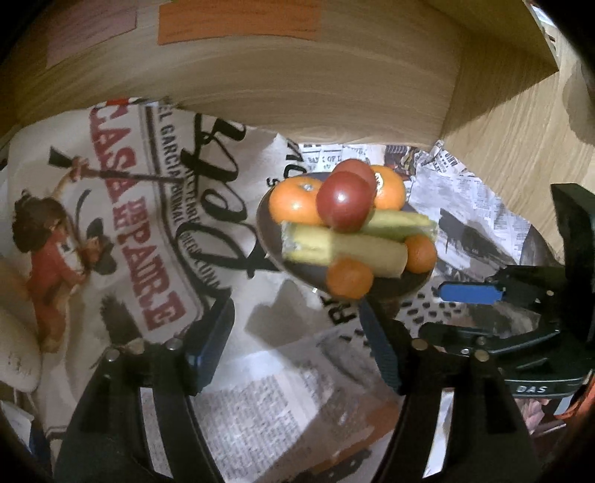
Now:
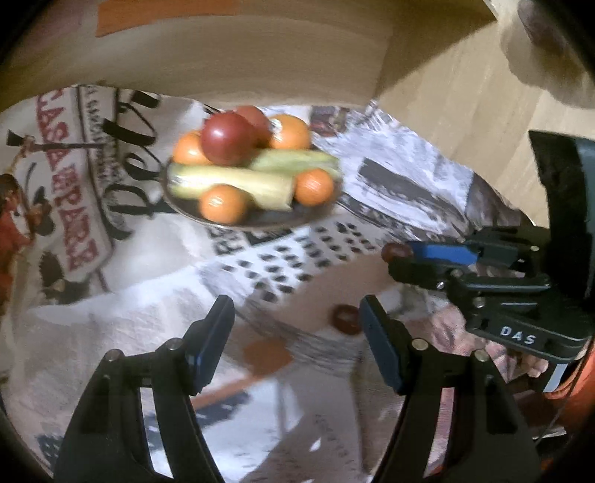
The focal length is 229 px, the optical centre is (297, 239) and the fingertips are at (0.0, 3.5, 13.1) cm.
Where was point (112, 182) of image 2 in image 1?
[188, 220]
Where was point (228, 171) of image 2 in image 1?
[347, 237]
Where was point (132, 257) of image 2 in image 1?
[235, 321]
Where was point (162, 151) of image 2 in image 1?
[245, 189]
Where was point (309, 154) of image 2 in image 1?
[412, 217]
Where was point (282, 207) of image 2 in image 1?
[394, 276]
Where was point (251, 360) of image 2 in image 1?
[373, 422]
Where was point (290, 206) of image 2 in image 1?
[400, 274]
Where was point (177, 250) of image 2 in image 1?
[289, 315]
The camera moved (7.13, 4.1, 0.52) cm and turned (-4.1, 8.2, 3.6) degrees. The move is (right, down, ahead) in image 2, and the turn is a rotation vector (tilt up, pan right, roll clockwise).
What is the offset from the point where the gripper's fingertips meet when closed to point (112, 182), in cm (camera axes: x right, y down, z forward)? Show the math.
Same point in image 1: (188, 220)
Lens distortion: too large to triangulate
Depth by eye: about 20.2 cm
Right of the camera: about -22.3 cm
Down from the camera: about -6.9 cm
From the fingertips = (right, down, depth) - fingertips = (-22.3, -6.9, 20.2) - (0.0, 3.5, 13.1) = (-22.3, -10.4, 7.1) cm
Is that point where the fingertips would close? no
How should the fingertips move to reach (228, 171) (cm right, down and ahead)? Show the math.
Same point in image 1: (347, 237)
Lens distortion: small
Corrected for the turn = (347, 237) rotated by (4.1, -8.2, -3.6) degrees = (313, 219)
Disparity in x = 313 - 228 = 85 px
Pixels from centre = 313 - 297 = 16 px
Depth = (focal length * move right - pixels from centre * move ahead) / disparity = (229 * 7.13 - 16 * 0.52) / 85 = (1632.77 - 8.32) / 85 = 1624.45 / 85 = 19.1 cm
Right of the camera: about -6.2 cm
Down from the camera: about -6.1 cm
From the fingertips = (right, down, depth) - fingertips = (-6.2, -6.1, 19.1) - (0.0, 3.5, 13.1) = (-6.2, -9.6, 6.0) cm
Is that point where the fingertips would close? no
